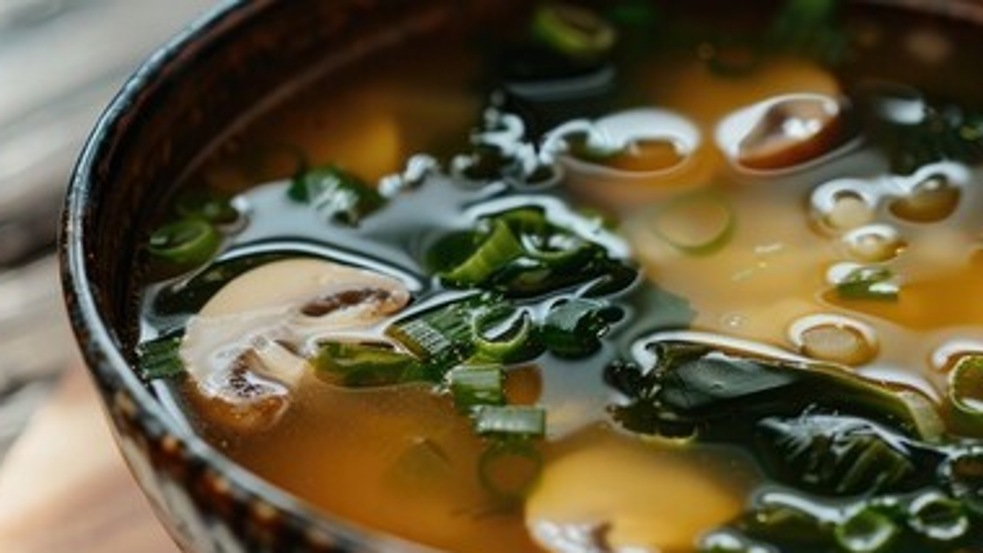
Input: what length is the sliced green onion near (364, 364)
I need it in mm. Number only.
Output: 14
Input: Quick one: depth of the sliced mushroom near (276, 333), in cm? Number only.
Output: 37.9
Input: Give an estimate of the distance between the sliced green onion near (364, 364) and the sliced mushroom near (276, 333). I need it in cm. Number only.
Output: 1.3
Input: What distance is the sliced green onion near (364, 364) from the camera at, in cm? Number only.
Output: 37.3
